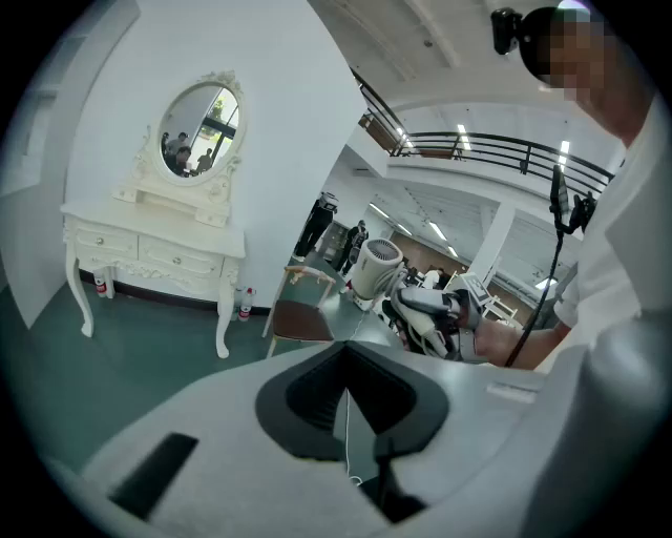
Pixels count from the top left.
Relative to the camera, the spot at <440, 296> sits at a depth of 21.5cm.
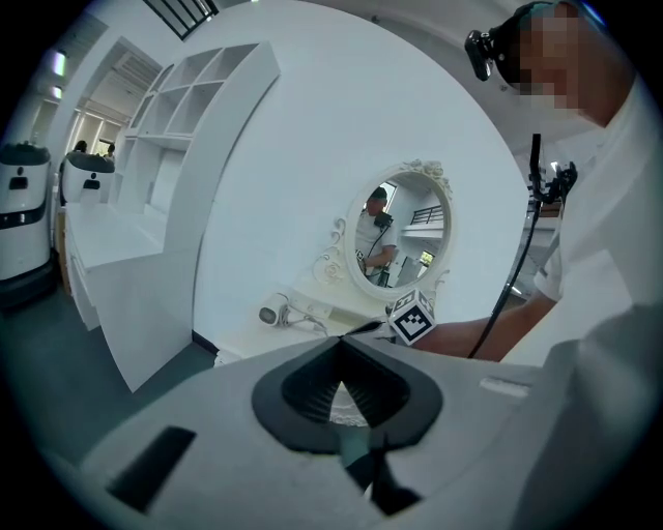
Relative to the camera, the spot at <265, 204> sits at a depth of 71.2cm.
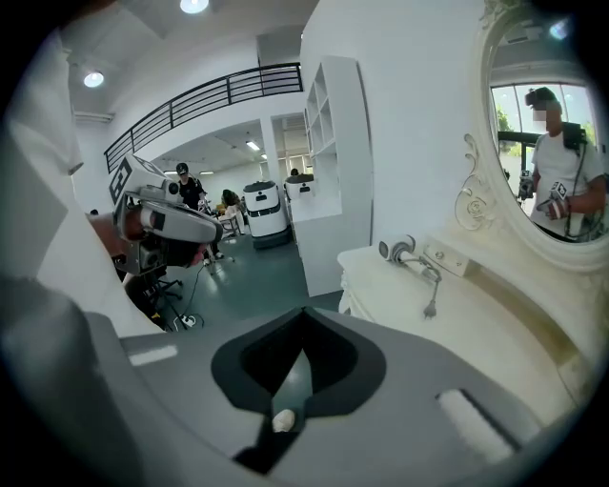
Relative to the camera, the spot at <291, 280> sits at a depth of 164.0cm.
